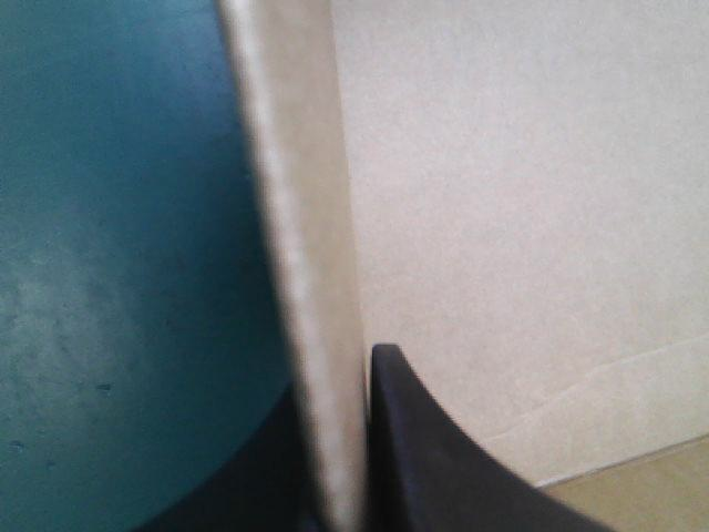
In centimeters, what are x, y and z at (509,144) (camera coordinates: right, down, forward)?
(4.7, -2.8, 16.4)

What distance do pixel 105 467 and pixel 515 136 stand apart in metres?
0.16

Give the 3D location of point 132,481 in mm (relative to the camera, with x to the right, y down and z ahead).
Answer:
(-67, 75, 171)

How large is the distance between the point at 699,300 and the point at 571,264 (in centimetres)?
4.8

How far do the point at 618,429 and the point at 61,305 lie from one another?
0.18 metres

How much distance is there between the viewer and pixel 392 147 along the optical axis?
0.521 ft

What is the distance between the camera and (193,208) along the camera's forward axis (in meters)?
0.16

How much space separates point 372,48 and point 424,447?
113 mm

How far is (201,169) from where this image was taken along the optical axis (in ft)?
0.51

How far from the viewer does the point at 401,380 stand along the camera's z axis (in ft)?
0.32

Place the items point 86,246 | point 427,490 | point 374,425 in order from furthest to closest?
point 86,246, point 374,425, point 427,490

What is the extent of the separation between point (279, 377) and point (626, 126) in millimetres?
131

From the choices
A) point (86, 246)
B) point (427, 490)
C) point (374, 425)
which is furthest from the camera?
point (86, 246)

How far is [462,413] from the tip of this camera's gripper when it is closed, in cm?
7.0

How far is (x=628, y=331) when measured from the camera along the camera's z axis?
18.0 cm

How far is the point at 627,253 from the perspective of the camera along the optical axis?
17.6 cm

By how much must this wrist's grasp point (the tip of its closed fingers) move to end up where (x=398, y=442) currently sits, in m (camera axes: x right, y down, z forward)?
(0.005, -0.003, -0.042)

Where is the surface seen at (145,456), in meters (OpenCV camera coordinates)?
(-0.063, 0.067, 0.170)

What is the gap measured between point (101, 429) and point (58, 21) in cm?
11.6

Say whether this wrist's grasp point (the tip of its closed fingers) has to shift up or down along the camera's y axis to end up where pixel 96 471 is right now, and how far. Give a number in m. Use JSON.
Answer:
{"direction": "down", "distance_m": 0.039}

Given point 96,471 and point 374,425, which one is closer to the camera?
point 374,425

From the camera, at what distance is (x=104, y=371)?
0.536ft

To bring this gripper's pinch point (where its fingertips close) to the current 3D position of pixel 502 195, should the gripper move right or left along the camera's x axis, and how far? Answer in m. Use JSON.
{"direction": "right", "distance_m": 0.044}

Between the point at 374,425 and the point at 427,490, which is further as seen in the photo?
the point at 374,425

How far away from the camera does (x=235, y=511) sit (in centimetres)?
6.2

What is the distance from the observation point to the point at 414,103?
158 mm
